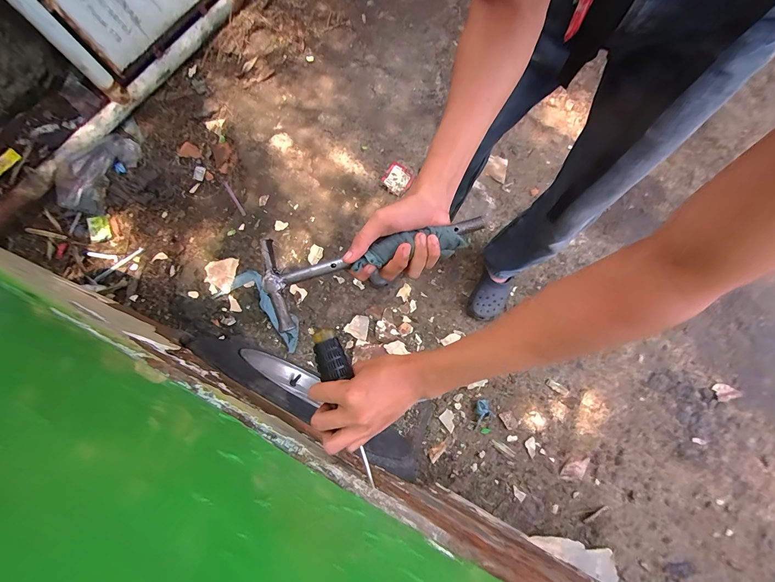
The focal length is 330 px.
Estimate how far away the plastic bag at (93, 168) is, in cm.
110.3
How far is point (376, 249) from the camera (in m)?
0.354
